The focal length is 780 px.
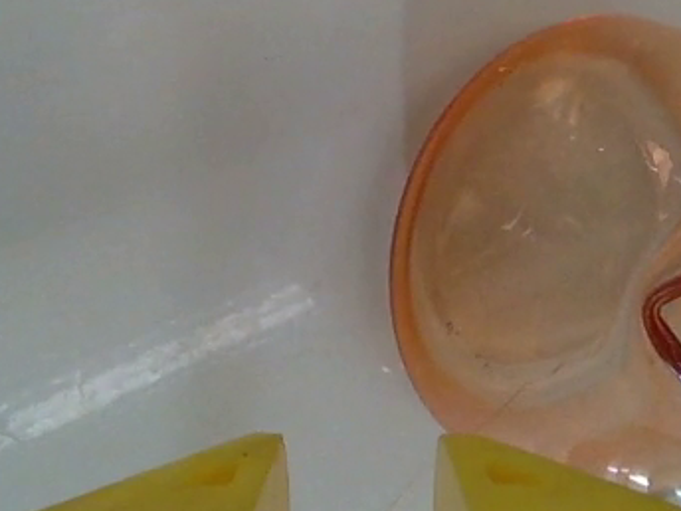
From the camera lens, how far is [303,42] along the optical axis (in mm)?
150

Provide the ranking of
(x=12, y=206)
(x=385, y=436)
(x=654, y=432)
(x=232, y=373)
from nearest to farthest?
(x=12, y=206)
(x=232, y=373)
(x=385, y=436)
(x=654, y=432)

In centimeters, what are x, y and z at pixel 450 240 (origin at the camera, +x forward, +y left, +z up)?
(17.4, -2.5, 0.4)

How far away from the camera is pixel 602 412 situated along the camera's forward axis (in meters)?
0.211

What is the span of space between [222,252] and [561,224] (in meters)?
0.084

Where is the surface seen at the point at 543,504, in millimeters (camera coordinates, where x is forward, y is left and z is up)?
(74, -19, -23)

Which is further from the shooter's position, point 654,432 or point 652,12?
point 654,432

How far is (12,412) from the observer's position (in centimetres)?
14.7

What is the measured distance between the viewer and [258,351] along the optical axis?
0.539 feet

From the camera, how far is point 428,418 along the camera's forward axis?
18.8 centimetres

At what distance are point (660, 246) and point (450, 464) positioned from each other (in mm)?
141

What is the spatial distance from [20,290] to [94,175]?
0.95 inches

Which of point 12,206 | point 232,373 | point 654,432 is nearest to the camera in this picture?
point 12,206

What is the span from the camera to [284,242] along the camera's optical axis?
0.160 meters

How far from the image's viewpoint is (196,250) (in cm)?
15.3

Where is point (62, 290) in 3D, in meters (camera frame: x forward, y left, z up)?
(0.144, 0.051, -0.006)

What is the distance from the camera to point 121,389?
0.154m

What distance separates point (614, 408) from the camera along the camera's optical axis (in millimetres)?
212

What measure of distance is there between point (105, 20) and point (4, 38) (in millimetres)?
17

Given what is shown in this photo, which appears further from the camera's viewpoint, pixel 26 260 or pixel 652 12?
pixel 652 12

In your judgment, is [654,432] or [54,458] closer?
[54,458]

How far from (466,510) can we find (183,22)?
0.102m

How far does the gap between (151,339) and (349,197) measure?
4.9 centimetres
